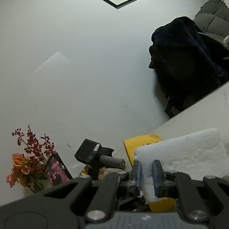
camera range to the surface at column 224, row 106 ... 26 cm
the phone at column 57, row 171 z distance from camera ... 32 cm
the sponge at column 184, row 155 distance from viewpoint ... 15 cm
